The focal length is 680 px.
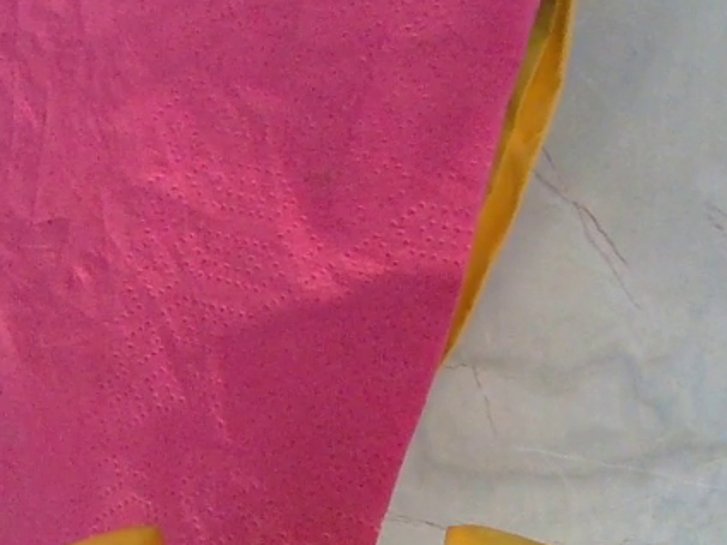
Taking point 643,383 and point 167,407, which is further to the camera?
point 643,383

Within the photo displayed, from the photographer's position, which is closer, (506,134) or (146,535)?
(146,535)

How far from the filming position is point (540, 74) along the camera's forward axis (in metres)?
0.113

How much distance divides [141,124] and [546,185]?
88mm

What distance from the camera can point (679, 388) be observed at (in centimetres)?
15.1

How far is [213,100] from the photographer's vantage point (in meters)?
0.105

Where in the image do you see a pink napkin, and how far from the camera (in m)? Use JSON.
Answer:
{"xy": [105, 204], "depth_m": 0.108}

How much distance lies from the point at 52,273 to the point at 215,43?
4.7cm

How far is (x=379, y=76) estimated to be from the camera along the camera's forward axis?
10.0 centimetres

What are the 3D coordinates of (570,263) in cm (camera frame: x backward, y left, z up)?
(-15.2, -4.5, 0.2)

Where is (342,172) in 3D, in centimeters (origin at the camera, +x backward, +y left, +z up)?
(-10.2, 0.3, 1.5)

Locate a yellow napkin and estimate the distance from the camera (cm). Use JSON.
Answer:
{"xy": [532, 120], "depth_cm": 11.5}

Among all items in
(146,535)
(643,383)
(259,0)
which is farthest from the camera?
(643,383)

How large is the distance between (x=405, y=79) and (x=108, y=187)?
0.050m

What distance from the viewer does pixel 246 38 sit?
0.104 metres

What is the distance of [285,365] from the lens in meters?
0.101

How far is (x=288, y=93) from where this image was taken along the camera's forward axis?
0.337ft

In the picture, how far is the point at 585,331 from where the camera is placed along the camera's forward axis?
0.498ft

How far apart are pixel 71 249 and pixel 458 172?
0.211 ft
